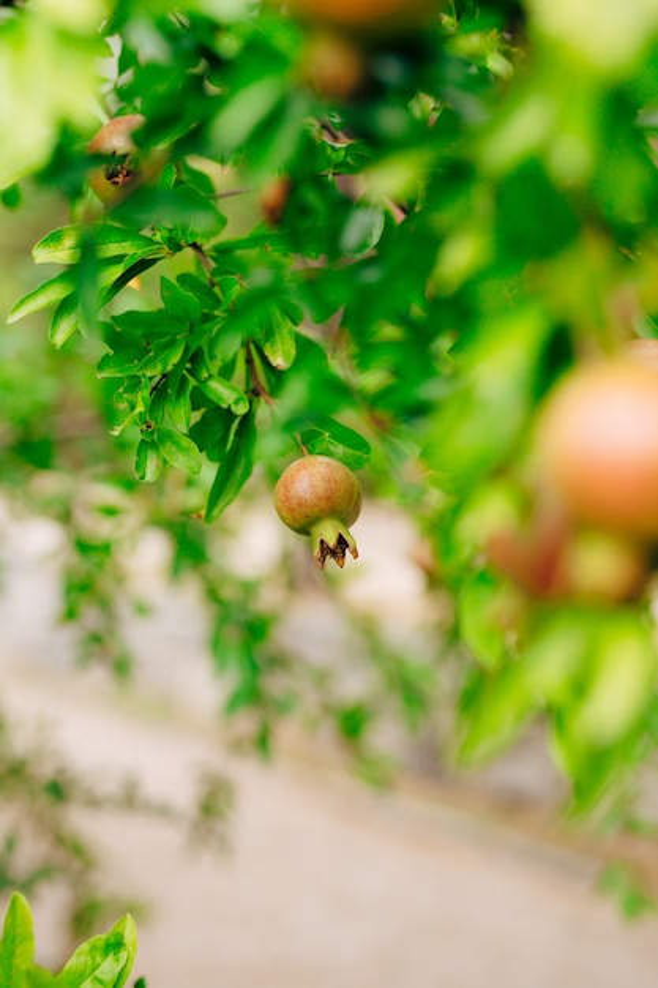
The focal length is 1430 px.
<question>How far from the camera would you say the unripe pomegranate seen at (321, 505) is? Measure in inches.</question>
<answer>26.0 inches</answer>
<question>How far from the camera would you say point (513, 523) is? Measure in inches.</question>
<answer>18.0 inches</answer>
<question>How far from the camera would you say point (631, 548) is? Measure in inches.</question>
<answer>17.6 inches</answer>
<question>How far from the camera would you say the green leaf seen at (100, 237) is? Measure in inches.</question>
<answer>25.5 inches</answer>
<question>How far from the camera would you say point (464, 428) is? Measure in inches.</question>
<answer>17.9 inches</answer>
